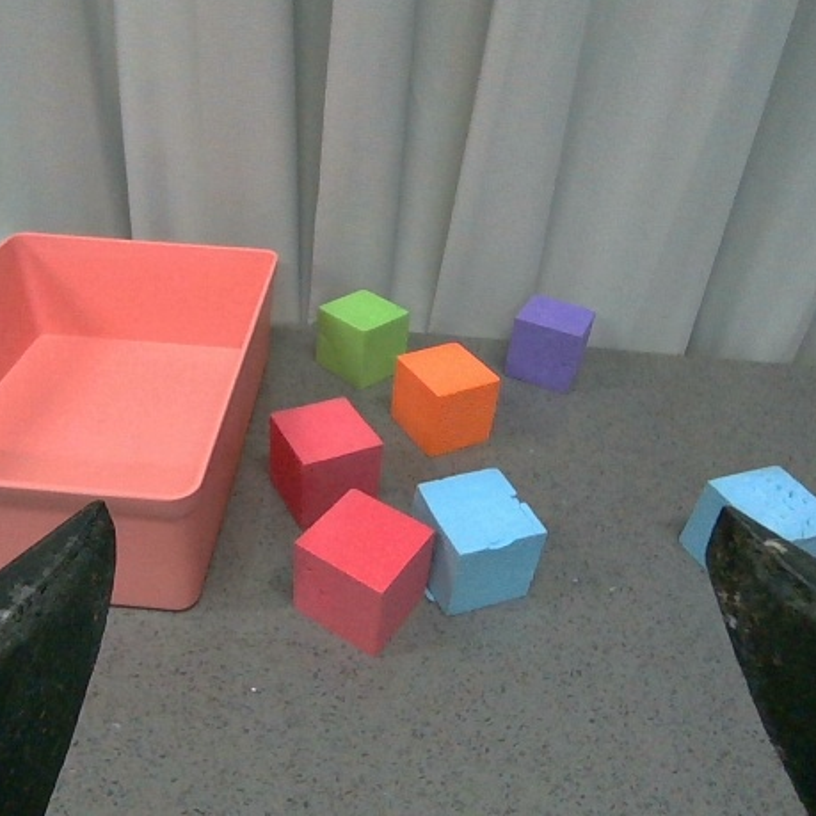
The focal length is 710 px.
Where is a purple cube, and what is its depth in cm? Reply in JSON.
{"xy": [552, 328], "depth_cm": 62.8}
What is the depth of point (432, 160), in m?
0.65
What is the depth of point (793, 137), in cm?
61.3
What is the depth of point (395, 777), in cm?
34.9
